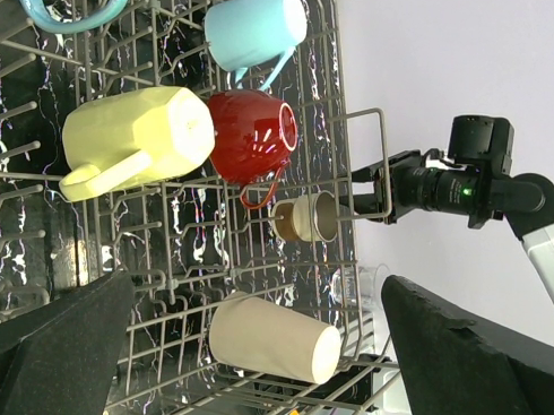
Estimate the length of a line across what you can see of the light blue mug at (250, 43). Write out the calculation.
Physical span ≈ 11.9 cm
Opposite edges: (213, 56), (307, 25)
Apparent span = √((307 − 213)² + (56 − 25)²) = 99 px
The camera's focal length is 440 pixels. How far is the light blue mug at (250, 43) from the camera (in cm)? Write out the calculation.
Depth = focal length × physical span / apparent span = 440 × 11.9 / 99 = 52.9 cm
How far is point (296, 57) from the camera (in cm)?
78.3
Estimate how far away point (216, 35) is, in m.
0.525
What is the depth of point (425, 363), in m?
0.112
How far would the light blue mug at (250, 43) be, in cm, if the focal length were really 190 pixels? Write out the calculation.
Depth = focal length × physical span / apparent span = 190 × 11.9 / 99 = 22.8 cm
